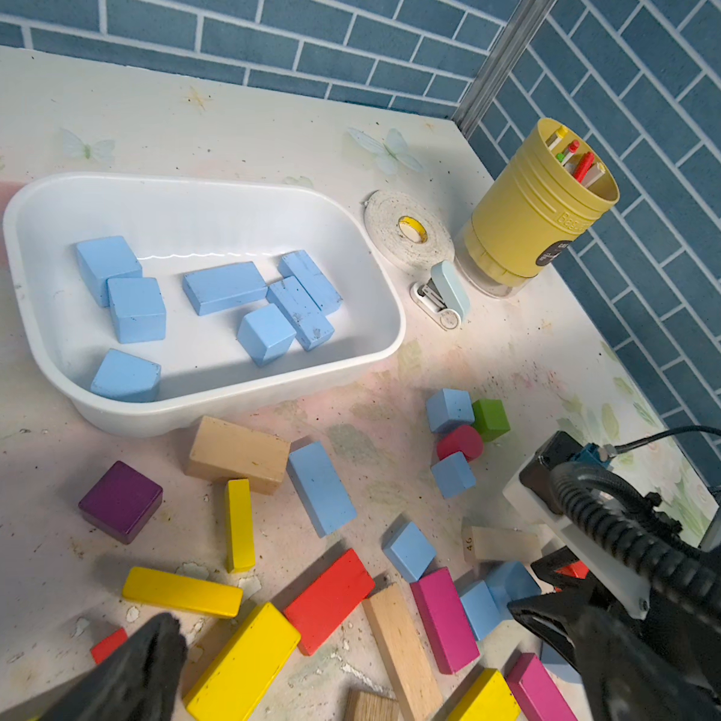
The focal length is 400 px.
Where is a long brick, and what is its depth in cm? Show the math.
Position in the image: (320, 486)
Endpoints: (299, 498), (340, 479)
Size in pixels = √((340 − 299)² + (498 − 479)²) = 45 px
True size ≈ 3.1 cm
Distance from the camera = focal length × true size / size in pixels = 400 × 3.1 / 45 = 27.6 cm
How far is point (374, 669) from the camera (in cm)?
26.8
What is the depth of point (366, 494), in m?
0.32
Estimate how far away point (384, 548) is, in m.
0.30
